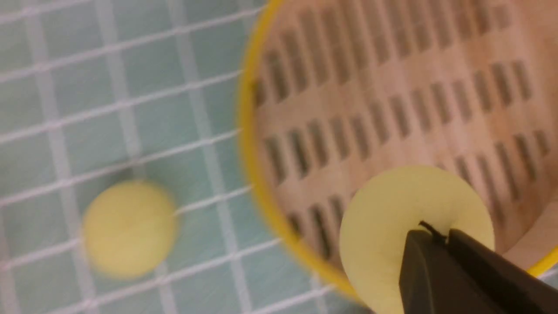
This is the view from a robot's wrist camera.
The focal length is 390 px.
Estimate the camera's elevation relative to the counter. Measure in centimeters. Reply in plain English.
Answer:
The camera is at 27.5cm.
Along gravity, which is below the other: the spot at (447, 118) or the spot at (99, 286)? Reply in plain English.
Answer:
The spot at (99, 286) is lower.
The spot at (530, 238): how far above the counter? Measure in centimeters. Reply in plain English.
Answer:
It's 5.2cm up.
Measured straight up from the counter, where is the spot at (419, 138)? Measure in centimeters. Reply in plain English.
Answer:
Its height is 3.2cm.
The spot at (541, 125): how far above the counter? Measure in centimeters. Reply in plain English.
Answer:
It's 3.5cm up.
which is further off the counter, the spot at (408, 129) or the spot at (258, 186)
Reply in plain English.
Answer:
The spot at (258, 186) is higher.
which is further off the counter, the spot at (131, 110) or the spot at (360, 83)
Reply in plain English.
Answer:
It's the spot at (360, 83).
